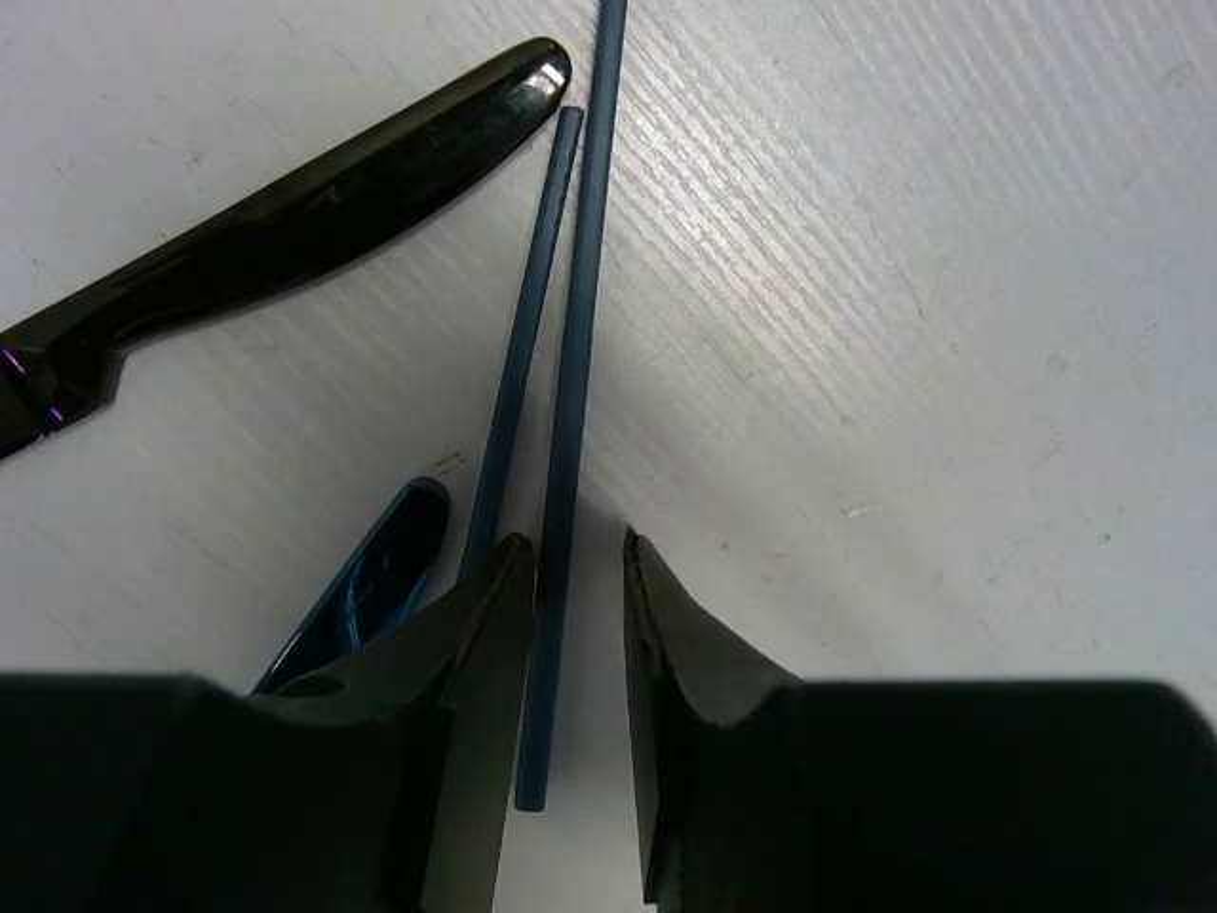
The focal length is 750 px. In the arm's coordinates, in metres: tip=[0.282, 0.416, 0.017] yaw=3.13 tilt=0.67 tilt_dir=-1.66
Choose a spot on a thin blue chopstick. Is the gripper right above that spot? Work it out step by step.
Thin blue chopstick: pixel (611, 37)
Spot straight below the gripper: (577, 550)
Gap right in the picture ≈ 0.006 m
Gap up in the picture ≈ 0.093 m
Picture right, in the arm's axes = (cos(yaw), sin(yaw)) = (cos(3.13), sin(3.13)) = (-1.000, 0.012)
Picture up, in the arm's axes = (-sin(yaw), cos(yaw)) = (-0.012, -1.000)
Move = gap right × picture right + gap up × picture up = 0.006 × (-1.000, 0.012) + 0.093 × (-0.012, -1.000) = (-0.007, -0.093) m
Goal = tip + move = (0.282, 0.416) + (-0.007, -0.093) = (0.275, 0.323) m
Distance to move = √((-0.007)² + (-0.093)²) = 0.093 m
Lined up (within 0.02 m)? 0.093 ≥ 0.02, so no
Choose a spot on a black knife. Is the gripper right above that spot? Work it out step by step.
Black knife: pixel (345, 204)
Spot straight below the gripper: (577, 550)
Gap right in the picture ≈ -0.041 m
Gap up in the picture ≈ 0.066 m
Picture right, in the arm's axes = (cos(yaw), sin(yaw)) = (cos(3.13), sin(3.13)) = (-1.000, 0.012)
Picture up, in the arm's axes = (-sin(yaw), cos(yaw)) = (-0.012, -1.000)
Move = gap right × picture right + gap up × picture up = -0.041 × (-1.000, 0.012) + 0.066 × (-0.012, -1.000) = (0.040, -0.066) m
Goal = tip + move = (0.282, 0.416) + (0.040, -0.066) = (0.322, 0.350) m
Distance to move = √(0.040² + (-0.066)²) = 0.077 m
Lined up (within 0.02 m)? 0.077 ≥ 0.02, so no
